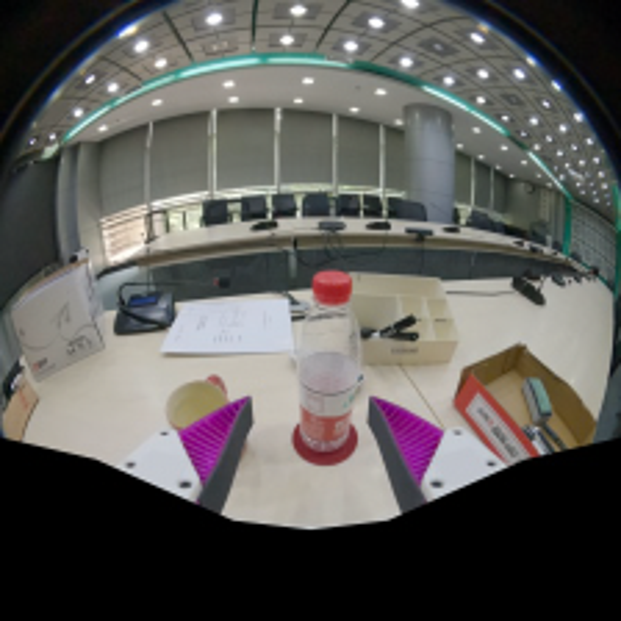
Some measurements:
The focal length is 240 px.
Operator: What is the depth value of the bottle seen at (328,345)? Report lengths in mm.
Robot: The depth is 199 mm.
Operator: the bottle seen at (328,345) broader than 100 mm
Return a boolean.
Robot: False
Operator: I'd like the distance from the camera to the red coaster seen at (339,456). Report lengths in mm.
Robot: 272 mm.
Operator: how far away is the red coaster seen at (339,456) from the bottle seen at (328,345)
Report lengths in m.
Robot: 0.179 m or so.
